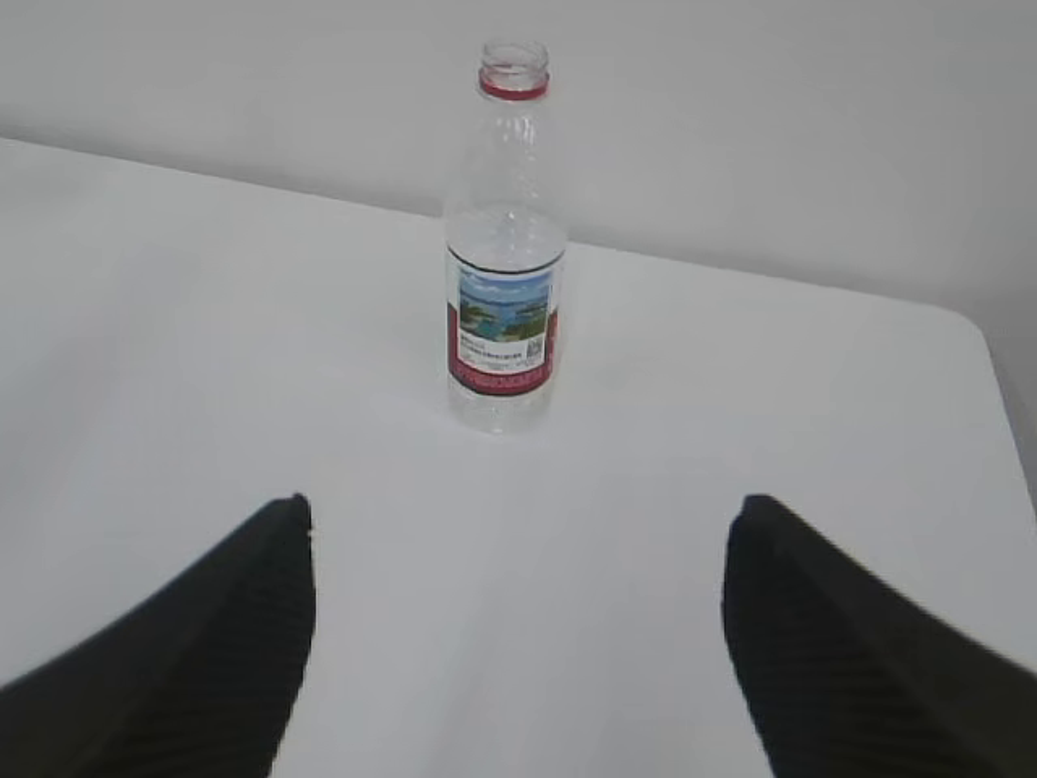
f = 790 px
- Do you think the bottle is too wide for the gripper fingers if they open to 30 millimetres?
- yes
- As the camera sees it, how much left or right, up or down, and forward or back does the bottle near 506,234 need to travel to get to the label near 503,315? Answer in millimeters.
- left by 2 millimetres, down by 37 millimetres and forward by 28 millimetres
